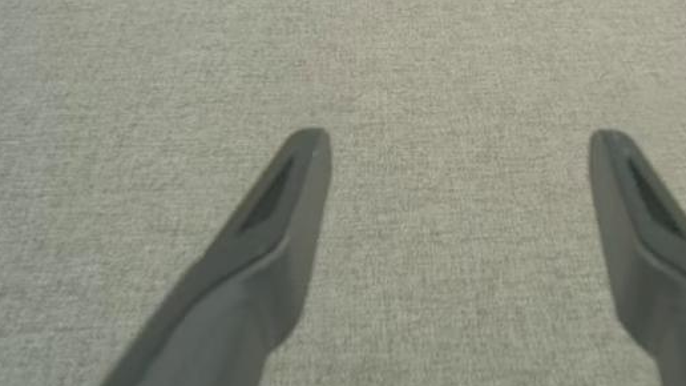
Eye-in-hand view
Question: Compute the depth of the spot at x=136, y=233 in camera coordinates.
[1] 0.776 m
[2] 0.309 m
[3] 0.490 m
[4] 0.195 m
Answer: [4]

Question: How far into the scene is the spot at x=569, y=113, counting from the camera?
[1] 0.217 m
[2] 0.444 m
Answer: [1]

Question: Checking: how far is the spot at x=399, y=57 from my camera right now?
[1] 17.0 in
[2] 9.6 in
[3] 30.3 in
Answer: [2]

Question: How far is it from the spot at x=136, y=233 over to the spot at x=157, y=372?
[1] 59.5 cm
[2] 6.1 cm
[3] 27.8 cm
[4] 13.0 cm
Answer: [4]

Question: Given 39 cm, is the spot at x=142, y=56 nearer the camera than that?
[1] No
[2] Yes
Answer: [2]

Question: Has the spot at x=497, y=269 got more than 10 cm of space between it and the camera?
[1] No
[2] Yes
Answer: [2]

